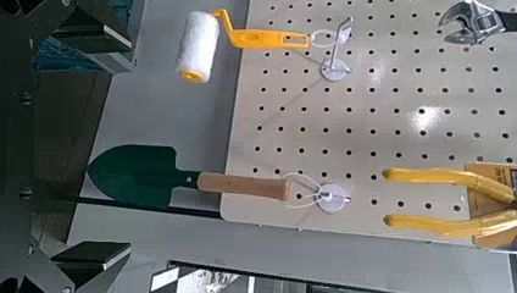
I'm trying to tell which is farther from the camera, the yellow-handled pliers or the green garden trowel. the green garden trowel
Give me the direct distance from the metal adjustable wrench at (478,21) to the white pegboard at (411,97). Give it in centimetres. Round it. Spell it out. ten centimetres
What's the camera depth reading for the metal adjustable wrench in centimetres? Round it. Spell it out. twenty-five centimetres
